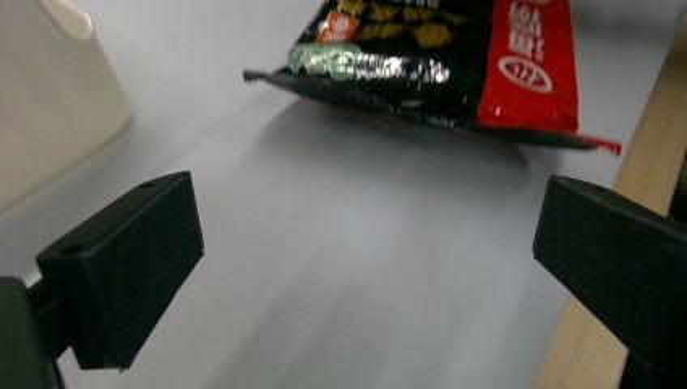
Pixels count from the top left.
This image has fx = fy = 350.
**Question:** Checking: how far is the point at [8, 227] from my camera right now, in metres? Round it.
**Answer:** Depth: 0.15 metres.

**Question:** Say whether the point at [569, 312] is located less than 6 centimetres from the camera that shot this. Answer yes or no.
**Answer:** no

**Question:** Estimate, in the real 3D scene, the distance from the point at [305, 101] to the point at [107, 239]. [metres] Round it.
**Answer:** It's about 0.15 metres.

